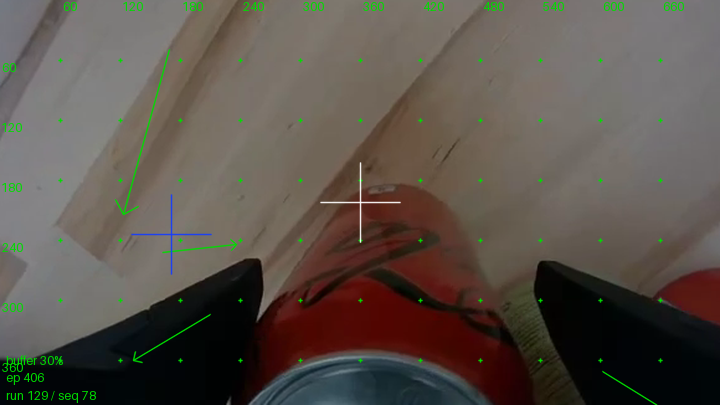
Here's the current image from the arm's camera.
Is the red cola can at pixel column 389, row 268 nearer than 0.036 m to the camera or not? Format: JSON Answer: {"answer": false}
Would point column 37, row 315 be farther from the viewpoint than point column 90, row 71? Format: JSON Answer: {"answer": true}
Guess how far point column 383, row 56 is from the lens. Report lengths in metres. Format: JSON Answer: {"answer_m": 0.172}
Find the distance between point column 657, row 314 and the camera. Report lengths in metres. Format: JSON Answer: {"answer_m": 0.072}
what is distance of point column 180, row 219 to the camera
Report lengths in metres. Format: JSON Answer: {"answer_m": 0.197}
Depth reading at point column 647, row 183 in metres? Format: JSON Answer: {"answer_m": 0.172}
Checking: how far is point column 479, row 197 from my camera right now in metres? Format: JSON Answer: {"answer_m": 0.180}
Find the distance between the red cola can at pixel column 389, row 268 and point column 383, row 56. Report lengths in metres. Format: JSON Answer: {"answer_m": 0.115}
